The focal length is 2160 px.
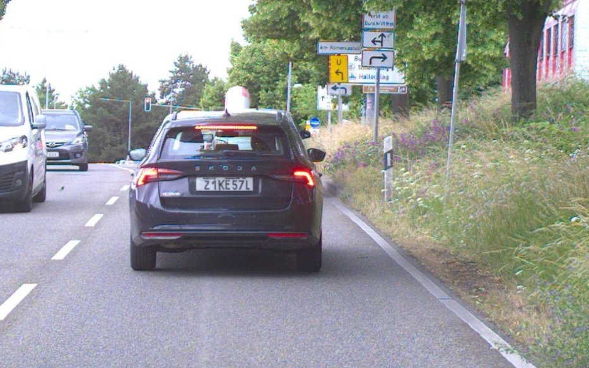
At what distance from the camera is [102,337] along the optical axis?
14.2m

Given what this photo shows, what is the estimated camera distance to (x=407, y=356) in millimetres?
13486

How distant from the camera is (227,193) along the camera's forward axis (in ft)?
60.7

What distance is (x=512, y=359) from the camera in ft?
44.1

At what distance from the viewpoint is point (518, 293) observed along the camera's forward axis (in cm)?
1790

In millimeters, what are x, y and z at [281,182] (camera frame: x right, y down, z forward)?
(-113, -13, 18504)

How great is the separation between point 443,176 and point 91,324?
15.9 metres

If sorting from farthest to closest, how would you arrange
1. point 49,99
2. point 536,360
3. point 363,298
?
point 49,99
point 363,298
point 536,360

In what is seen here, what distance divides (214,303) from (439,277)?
335cm

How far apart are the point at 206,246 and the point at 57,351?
16.8ft

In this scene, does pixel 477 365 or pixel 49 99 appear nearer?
pixel 477 365

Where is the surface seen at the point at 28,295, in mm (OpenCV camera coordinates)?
(-2114, 883, 17196)

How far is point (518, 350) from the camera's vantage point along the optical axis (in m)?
13.7

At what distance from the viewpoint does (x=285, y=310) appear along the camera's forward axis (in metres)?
16.3

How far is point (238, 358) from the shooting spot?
13212 mm

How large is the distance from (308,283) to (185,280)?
1.09 meters

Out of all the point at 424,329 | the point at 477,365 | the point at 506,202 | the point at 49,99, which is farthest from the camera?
the point at 49,99

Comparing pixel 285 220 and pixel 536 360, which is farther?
pixel 285 220

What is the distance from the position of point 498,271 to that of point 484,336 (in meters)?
5.72

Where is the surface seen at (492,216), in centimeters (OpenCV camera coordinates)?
(220, 36, 2410)

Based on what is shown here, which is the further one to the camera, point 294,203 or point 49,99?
point 49,99

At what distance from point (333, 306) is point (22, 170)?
1488 cm

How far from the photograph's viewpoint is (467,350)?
1380cm
